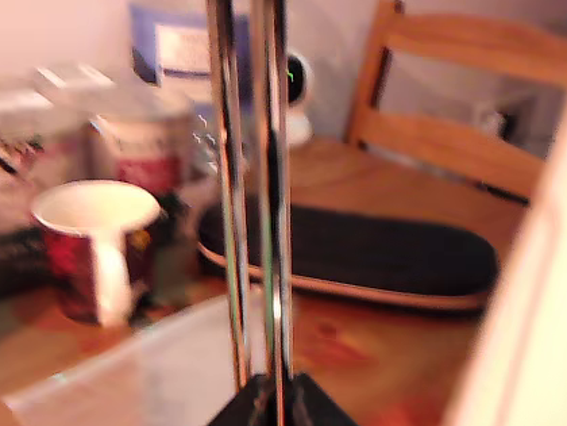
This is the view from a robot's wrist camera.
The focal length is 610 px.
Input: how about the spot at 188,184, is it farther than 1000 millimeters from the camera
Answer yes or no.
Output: No
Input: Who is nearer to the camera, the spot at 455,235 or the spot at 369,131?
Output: The spot at 455,235
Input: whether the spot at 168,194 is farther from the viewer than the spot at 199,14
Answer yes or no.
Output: No
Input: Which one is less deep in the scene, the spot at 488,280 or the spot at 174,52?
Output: The spot at 488,280
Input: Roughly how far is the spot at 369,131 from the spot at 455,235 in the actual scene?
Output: Around 435 millimeters
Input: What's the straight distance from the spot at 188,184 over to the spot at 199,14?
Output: Around 182 millimeters
